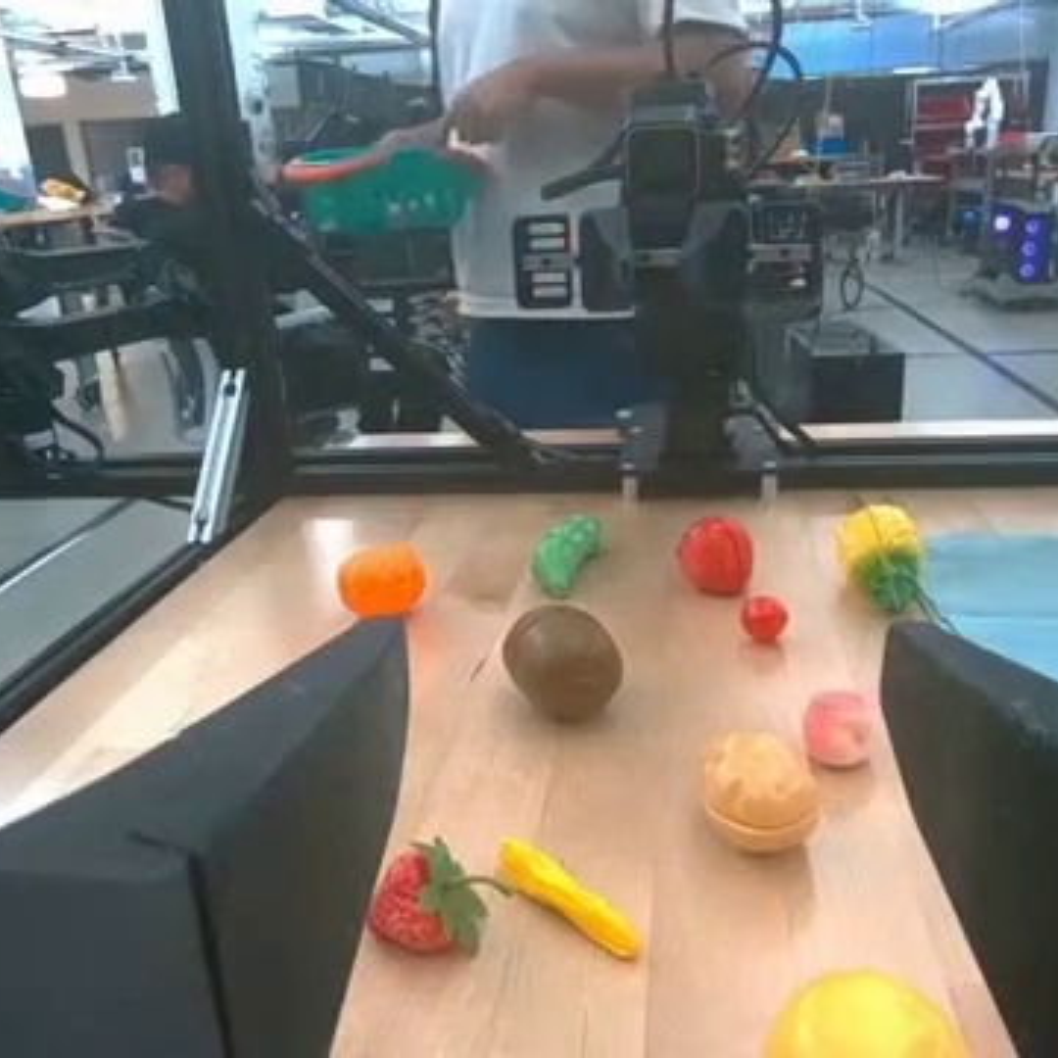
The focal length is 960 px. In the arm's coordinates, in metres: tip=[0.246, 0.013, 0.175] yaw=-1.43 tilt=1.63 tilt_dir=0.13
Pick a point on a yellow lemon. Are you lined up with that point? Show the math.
Yellow lemon: at (853, 1015)
Going straight down, the gripper lands: below the image
Gap right in the image ≈ 0.057 m
Gap up in the image ≈ 0.095 m
Image right, in the arm's axes = (cos(yaw), sin(yaw)) = (cos(-1.43), sin(-1.43)) = (0.140, -0.990)
Image up, in the arm's axes = (-sin(yaw), cos(yaw)) = (0.990, 0.140)
Move = gap right × image right + gap up × image up = 0.057 × (0.140, -0.990) + 0.095 × (0.990, 0.140) = (0.102, -0.043) m
Target = tip + move = (0.246, 0.013) + (0.102, -0.043) = (0.348, -0.030) m
Length of the move = √(0.102² + (-0.043)²) = 0.111 m
Lined up (within 0.02 m)? 0.111 ≥ 0.02, so no
